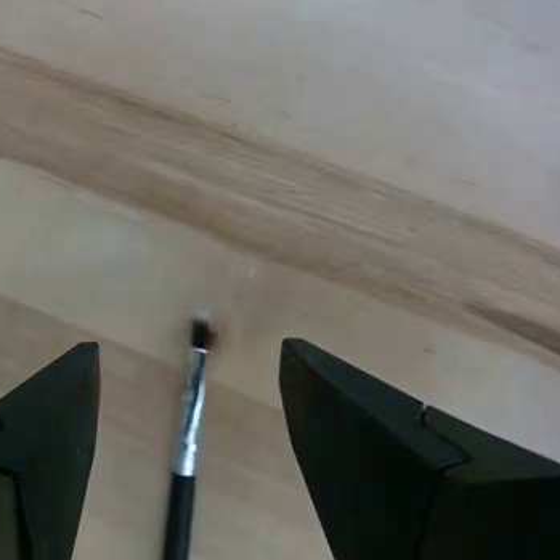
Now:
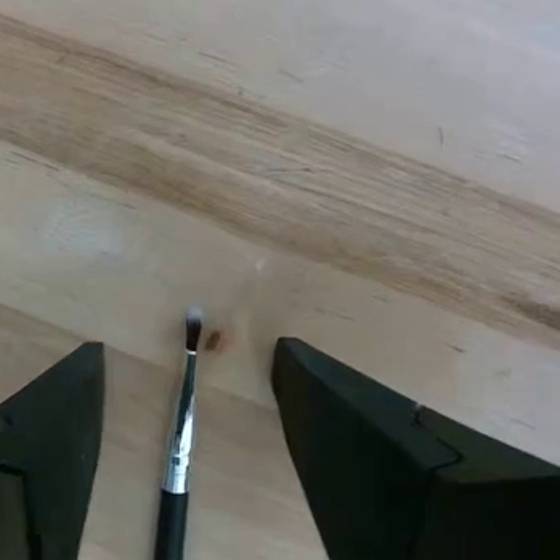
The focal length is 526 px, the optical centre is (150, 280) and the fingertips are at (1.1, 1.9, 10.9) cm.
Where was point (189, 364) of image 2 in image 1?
[199, 361]
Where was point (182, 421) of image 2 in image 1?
[189, 411]
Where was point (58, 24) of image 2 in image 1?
[80, 68]
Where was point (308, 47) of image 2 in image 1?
[294, 89]
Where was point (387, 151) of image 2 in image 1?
[363, 177]
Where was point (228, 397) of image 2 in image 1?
[231, 391]
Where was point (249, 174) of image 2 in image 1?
[243, 195]
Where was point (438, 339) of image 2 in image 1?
[412, 340]
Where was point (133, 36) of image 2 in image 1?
[145, 78]
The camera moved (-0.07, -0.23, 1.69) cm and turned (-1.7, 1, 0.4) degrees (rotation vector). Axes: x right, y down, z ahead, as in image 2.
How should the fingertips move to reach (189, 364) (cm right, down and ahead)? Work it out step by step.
In image 1: (199, 361)
Lens distortion: small
Corrected for the turn = (199, 361) rotated by (1.7, -1, -0.4) degrees = (190, 345)
Shift in y = 345 - 364 = -19 px
Pixels from centre = 345 - 280 = 65 px
Depth = (focal length × move down - pixels from centre × move ahead) / shift = (526 × (-0.23) - 65 × 1.69) / (-19) = (-120.98 - 109.85) / (-19) = -230.83 / (-19) = 12.1 cm
Right of the camera = (x - centre x) × depth / focal length = (189 - 150) × 12.1 / 526 = 0.9 cm
Down from the camera = (y - centre y) × depth / focal length = (364 - 280) × 12.1 / 526 = 1.9 cm
Offset = (right, down, depth) - fingertips = (0.9, 1.9, 12.1) - (1.1, 1.9, 10.9) = (-0.2, 0.0, 1.2) cm
Would closing now pinch that exact spot? maybe
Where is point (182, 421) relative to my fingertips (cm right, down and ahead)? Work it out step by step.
In image 1: (189, 411)
Lens distortion: small
Corrected for the turn = (189, 411) rotated by (1.7, -1, -0.4) degrees = (180, 394)
Shift in y = 394 - 421 = -27 px
Pixels from centre = 394 - 280 = 114 px
Depth = (focal length × move down - pixels from centre × move ahead) / shift = (526 × (-0.23) - 114 × 1.69) / (-27) = (-120.98 - 192.66) / (-27) = -313.64 / (-27) = 11.6 cm
Right of the camera = (x - centre x) × depth / focal length = (182 - 150) × 11.6 / 526 = 0.7 cm
Down from the camera = (y - centre y) × depth / focal length = (421 - 280) × 11.6 / 526 = 3.1 cm
Offset = (right, down, depth) - fingertips = (0.7, 3.1, 11.6) - (1.1, 1.9, 10.9) = (-0.4, 1.2, 0.7) cm
Would closing now pinch that exact spot? maybe
